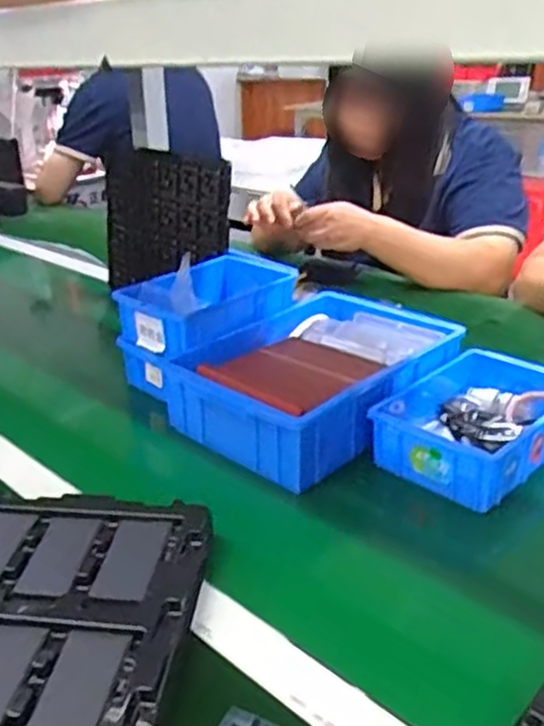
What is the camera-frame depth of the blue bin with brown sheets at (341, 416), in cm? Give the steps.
Edges: (202, 446), (461, 326)
True size across the view ≈ 31.8 cm
Size in pixels = sqrt((461 - 202)^2 + (446 - 326)^2) = 285 px
Focal length ≈ 710 px
Distance = focal length * true size / size in pixels = 710 * 31.8 / 285 = 79.2 cm
